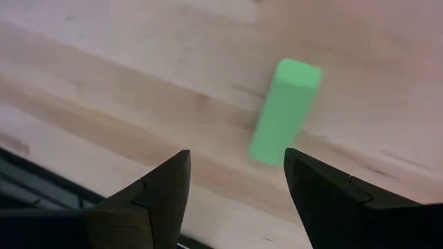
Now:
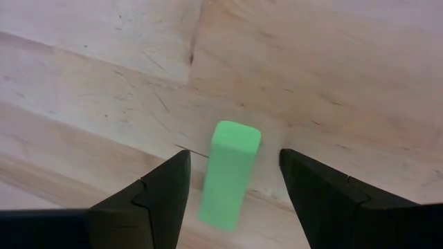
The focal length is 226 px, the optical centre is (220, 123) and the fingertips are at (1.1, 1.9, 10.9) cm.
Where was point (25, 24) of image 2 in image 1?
out of view
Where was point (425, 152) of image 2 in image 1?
out of view
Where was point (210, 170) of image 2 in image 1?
[265, 111]
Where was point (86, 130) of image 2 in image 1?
[145, 72]
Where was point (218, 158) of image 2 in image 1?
[274, 99]
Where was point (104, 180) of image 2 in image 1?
[155, 123]
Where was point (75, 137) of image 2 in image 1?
[133, 79]
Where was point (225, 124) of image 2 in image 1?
[285, 63]
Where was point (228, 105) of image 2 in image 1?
[291, 43]
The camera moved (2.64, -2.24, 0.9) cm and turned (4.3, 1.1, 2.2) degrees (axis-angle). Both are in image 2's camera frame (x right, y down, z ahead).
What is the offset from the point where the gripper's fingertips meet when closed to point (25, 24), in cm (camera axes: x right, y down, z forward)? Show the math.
Match in image 1: out of view, so can't triangulate
Depth ~ 10.8 cm
Right of the camera = (x - centre x) * depth / focal length = (25 - 220) * 10.8 / 226 = -9.3 cm
Down from the camera = (y - centre y) * depth / focal length = (24 - 123) * 10.8 / 226 = -4.7 cm
Offset = (right, down, depth) - fingertips = (-9.3, -4.7, 10.8) - (1.1, 1.9, 10.9) = (-10.4, -6.6, -0.1) cm
If I closed now, would that point be between the fingertips? no
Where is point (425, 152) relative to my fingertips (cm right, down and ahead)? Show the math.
Match in image 1: out of view, so can't triangulate
Depth ~ 8.7 cm
Right of the camera ~ 8.0 cm
Down from the camera ~ 1.2 cm
Offset = (right, down, depth) - fingertips = (8.0, 1.2, 8.7) - (1.1, 1.9, 10.9) = (6.9, -0.7, -2.2) cm
If I closed now, would that point be between the fingertips? no
